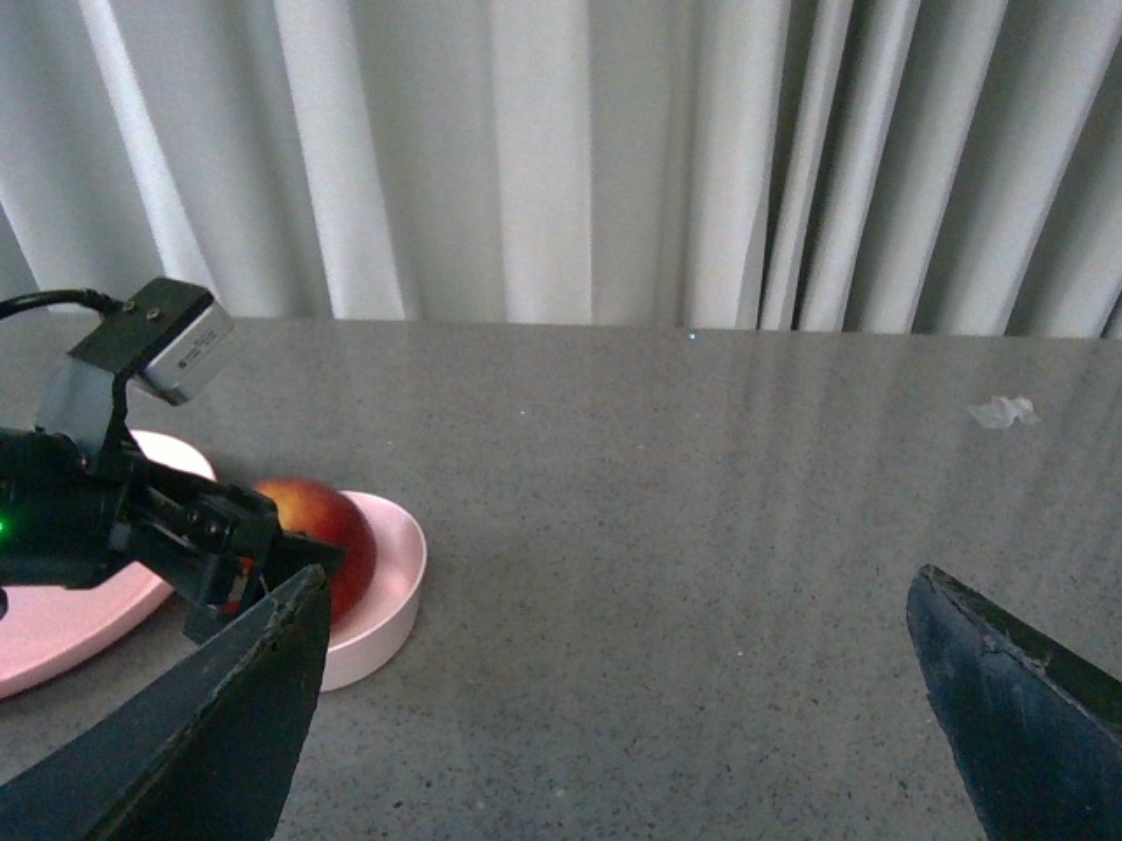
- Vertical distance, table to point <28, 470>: 6 in
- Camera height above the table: 12 in
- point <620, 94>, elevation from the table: 9 in
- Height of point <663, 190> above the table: 5 in
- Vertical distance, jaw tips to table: 9 in
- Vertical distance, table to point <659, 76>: 9 in
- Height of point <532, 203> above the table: 5 in
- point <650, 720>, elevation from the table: 0 in
